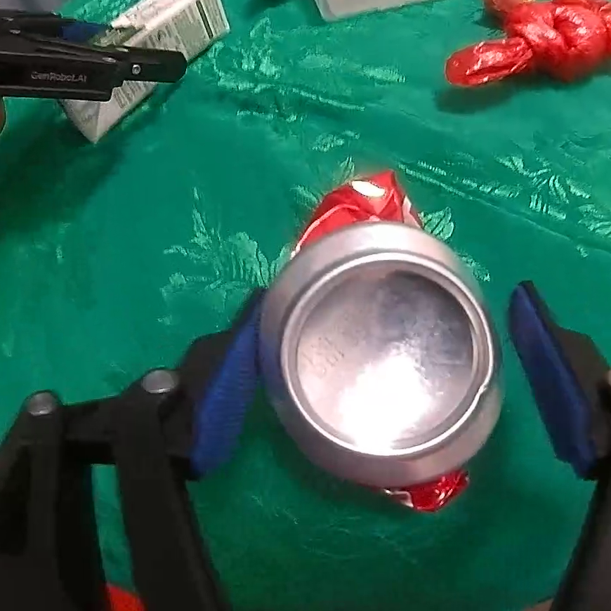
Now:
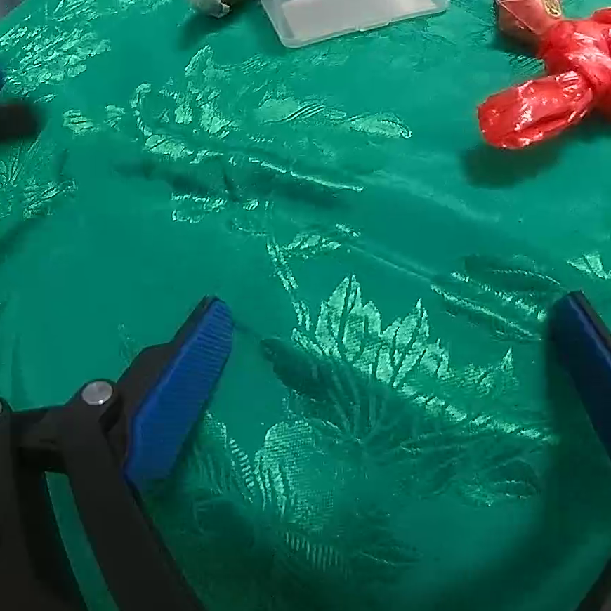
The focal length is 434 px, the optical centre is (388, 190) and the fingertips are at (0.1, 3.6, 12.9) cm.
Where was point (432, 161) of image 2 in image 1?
[416, 95]
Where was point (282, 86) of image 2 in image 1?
[320, 46]
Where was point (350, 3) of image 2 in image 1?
out of view
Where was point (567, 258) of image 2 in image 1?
[496, 156]
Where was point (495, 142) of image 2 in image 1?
[454, 82]
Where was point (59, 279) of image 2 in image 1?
[151, 164]
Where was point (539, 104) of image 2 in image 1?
[487, 58]
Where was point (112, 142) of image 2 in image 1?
[195, 80]
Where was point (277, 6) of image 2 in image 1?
out of view
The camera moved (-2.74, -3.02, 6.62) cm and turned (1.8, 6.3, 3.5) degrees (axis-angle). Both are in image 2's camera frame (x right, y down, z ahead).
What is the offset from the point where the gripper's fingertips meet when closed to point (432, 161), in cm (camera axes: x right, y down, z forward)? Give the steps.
In image 1: (416, 95)
Lens distortion: small
With the camera's turn undone = (416, 95) rotated by (-1.8, -6.3, -3.5) degrees = (363, 109)
Parallax in x = 363 - 432 = -69 px
Pixels from centre = 363 - 388 = -25 px
Depth = (focal length * move right - pixels from centre * move ahead) / parallax = (434 * (-2.74) - (-25) * 6.62) / (-69) = (-1189.16 - (-165.5)) / (-69) = -1023.66 / (-69) = 14.8 cm
Right of the camera = (x - centre x) * depth / focal length = (432 - 388) * 14.8 / 434 = 1.5 cm
Down from the camera = (y - centre y) * depth / focal length = (161 - 190) * 14.8 / 434 = -1.0 cm
Offset = (right, down, depth) - fingertips = (1.5, -1.0, 14.8) - (0.1, 3.6, 12.9) = (1.4, -4.6, 1.9) cm
If I closed now, would that point be between the fingertips? no
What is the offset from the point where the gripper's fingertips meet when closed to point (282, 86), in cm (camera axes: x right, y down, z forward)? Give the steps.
In image 1: (320, 46)
Lens distortion: too large to triangulate
Depth ~ 17.5 cm
Right of the camera ~ -4.5 cm
Down from the camera ~ -4.4 cm
Offset = (right, down, depth) - fingertips = (-4.5, -4.4, 17.5) - (0.1, 3.6, 12.9) = (-4.6, -8.0, 4.6) cm
If I closed now, would that point be between the fingertips? no
